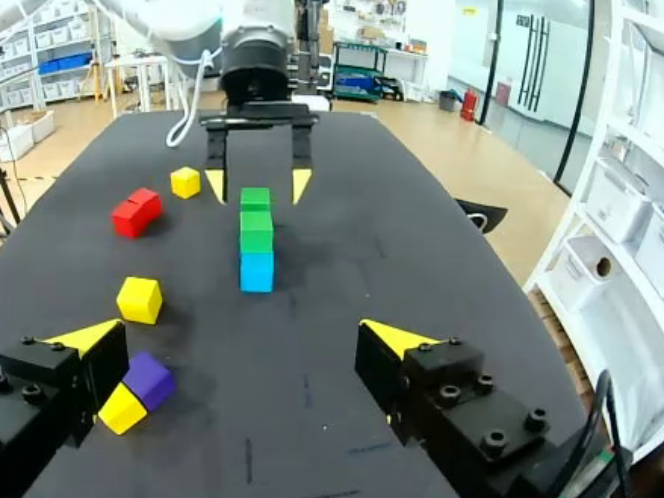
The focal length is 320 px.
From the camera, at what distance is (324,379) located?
0.811ft

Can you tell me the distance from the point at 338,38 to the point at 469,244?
4.46m

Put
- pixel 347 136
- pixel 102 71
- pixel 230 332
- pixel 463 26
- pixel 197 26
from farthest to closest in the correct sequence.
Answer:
pixel 463 26, pixel 102 71, pixel 347 136, pixel 197 26, pixel 230 332

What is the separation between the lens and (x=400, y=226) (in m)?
0.43

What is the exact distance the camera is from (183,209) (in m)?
0.39

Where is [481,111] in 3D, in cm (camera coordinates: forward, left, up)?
(405.0, -232.9, 188.3)

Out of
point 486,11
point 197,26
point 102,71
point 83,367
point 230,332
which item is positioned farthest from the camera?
point 486,11

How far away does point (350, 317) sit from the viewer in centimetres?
30.2

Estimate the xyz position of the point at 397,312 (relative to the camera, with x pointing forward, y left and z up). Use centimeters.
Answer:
(31.5, -6.7, -6.4)

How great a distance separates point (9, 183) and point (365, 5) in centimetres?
478.2

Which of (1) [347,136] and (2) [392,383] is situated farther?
(1) [347,136]

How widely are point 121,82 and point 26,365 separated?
4.55m

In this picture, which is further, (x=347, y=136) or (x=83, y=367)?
(x=347, y=136)

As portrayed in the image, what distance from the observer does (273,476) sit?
178 mm

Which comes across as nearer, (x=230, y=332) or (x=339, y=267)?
(x=230, y=332)

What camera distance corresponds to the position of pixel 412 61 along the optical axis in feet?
13.92

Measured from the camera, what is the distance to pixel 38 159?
69.56 inches

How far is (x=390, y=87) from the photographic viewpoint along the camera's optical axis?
13.650 ft

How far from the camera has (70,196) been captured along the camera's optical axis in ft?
1.18

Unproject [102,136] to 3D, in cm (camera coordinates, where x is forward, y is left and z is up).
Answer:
(53.0, 49.0, 24.0)

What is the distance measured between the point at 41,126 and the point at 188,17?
3.25m

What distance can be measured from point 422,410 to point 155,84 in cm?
416.8

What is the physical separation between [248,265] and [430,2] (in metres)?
5.32
